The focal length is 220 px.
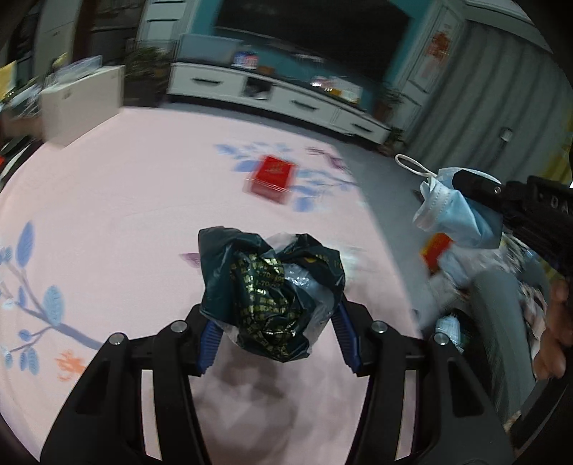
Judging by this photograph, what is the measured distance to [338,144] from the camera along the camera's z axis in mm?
1825

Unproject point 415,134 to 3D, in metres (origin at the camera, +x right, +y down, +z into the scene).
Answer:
(1.654, -1.163, 2.094)

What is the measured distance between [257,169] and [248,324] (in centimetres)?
26.1

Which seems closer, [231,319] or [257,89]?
[231,319]

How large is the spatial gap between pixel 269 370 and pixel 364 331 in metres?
0.126

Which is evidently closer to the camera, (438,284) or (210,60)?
(438,284)

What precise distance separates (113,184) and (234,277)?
0.863 ft

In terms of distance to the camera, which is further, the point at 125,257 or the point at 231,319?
the point at 125,257

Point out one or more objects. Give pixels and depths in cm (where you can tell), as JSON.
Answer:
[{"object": "red packet", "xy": [274, 179], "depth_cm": 31.0}, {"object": "trash bin", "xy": [464, 361]}, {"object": "pink cloth", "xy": [125, 214], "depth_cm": 21.2}, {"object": "crumpled dark green plastic bag", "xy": [268, 289], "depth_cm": 9.1}]

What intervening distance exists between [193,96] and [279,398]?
1.945 meters

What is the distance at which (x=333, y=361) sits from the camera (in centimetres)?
18.2

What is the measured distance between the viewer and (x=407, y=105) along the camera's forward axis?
1.880 metres

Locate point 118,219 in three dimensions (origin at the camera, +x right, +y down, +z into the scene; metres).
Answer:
(-0.185, -0.013, 0.204)

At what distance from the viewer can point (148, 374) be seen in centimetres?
12.1

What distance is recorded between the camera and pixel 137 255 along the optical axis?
18.8 cm

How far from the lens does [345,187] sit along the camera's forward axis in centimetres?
41.4

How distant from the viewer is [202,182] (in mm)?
289

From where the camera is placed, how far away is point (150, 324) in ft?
0.499
